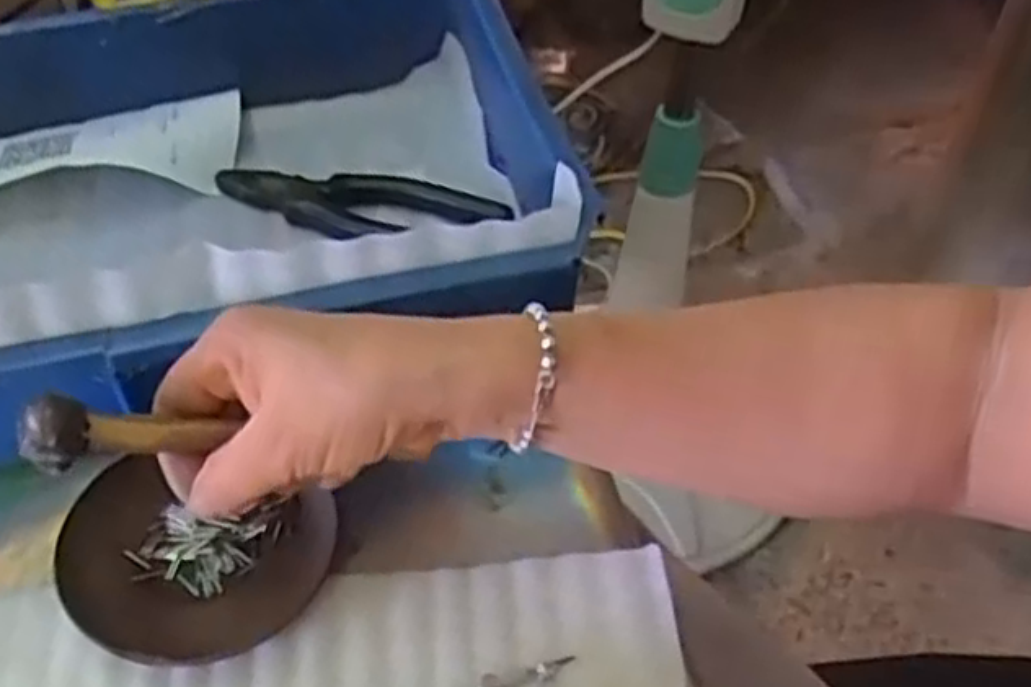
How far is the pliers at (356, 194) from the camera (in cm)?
56.6
